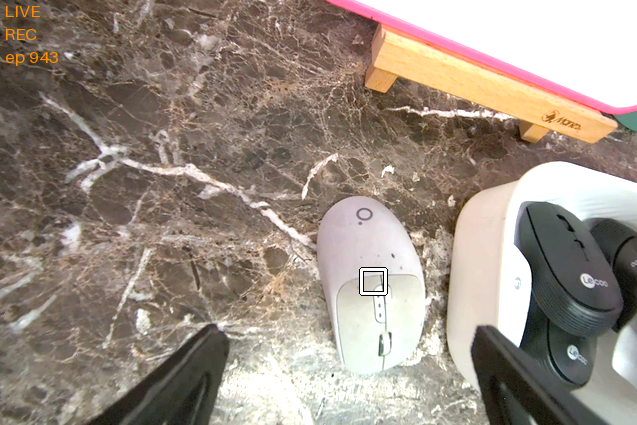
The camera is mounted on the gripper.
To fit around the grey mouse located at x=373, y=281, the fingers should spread 62 millimeters.
